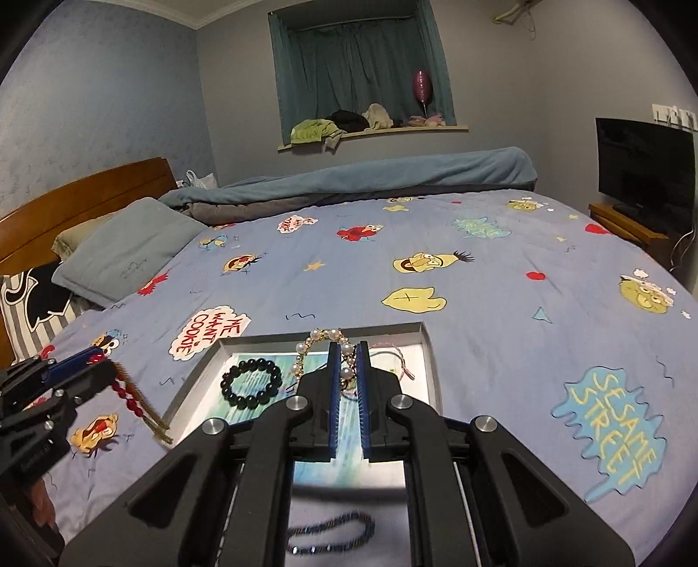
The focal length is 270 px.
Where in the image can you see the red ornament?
(131,397)

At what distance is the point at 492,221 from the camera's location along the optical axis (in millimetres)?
644

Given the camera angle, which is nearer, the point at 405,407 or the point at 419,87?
the point at 405,407

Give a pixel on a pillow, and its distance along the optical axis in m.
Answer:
(126, 253), 0.742 m

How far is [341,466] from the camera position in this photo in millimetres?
202

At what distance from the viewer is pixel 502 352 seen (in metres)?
0.272

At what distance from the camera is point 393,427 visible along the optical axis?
7.1cm

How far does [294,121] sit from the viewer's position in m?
2.025

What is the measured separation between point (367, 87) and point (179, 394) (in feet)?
9.567

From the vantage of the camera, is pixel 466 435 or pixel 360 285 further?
pixel 360 285

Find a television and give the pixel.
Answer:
(643,175)

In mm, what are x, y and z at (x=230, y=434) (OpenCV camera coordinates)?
(-33, 42, 63)

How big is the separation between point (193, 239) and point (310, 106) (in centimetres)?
197.1

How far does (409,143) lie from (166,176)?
188.4 cm

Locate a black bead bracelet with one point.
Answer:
(251, 384)

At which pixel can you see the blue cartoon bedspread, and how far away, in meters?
(501, 279), 0.406 meters

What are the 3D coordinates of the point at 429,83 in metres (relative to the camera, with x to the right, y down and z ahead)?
(0.800, -1.930, 1.925)

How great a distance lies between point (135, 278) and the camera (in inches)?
26.35

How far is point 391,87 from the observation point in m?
2.175

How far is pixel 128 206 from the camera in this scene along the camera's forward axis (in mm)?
937

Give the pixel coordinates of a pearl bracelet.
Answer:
(320,338)

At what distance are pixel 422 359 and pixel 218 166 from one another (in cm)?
256.8

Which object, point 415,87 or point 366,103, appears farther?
point 366,103
